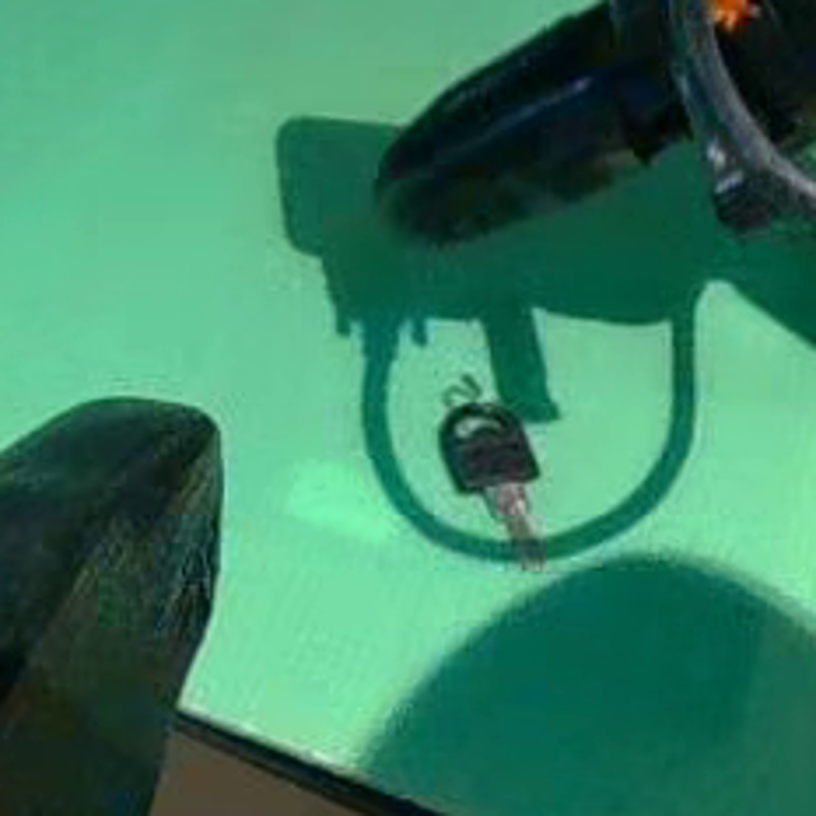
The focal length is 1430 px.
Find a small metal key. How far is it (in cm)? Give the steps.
Position in the image: (481, 436)
Opposite edges: (468, 405), (533, 567)
Apparent span = sqrt((533 - 468)^2 + (567 - 405)^2) = 175 px
Physical span: about 4.2 cm
Depth = focal length * physical span / apparent span = 1430 * 4.2 / 175 = 34.3 cm
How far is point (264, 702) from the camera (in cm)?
28.4
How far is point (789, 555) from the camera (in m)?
0.339
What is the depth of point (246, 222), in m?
0.352
